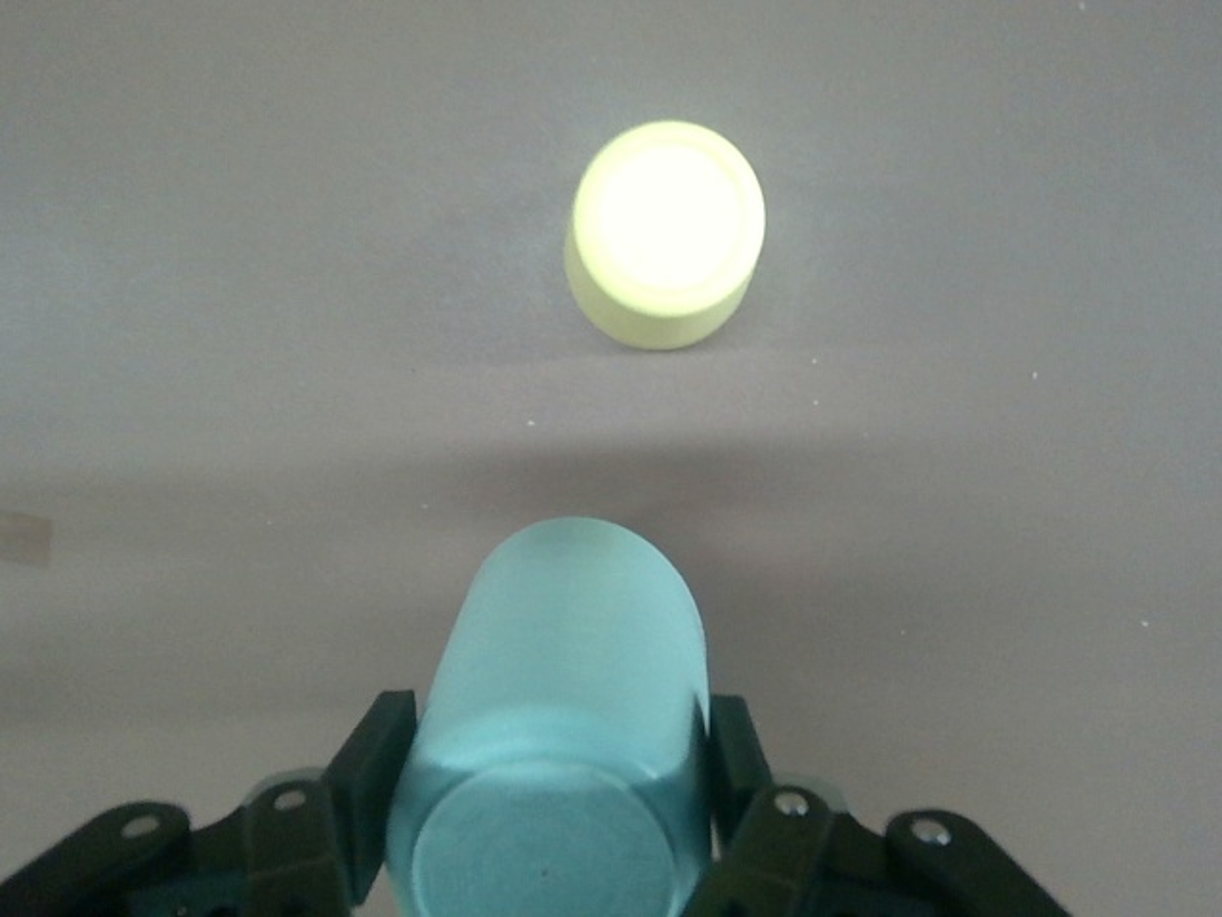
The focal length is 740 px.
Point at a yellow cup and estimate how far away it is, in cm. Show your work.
Location: (665, 230)
Edge pixels: (571, 212), (758, 259)
Size in pixels = sqrt((758 - 571)^2 + (259 - 212)^2) = 193 px
Actual size: about 5.7 cm
Depth = focal length * actual size / size in pixels = 740 * 5.7 / 193 = 21.9 cm
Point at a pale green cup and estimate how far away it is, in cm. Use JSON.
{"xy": [556, 707], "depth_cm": 12.1}
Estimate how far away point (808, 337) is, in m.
0.298
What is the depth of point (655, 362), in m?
0.302
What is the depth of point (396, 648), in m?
0.324
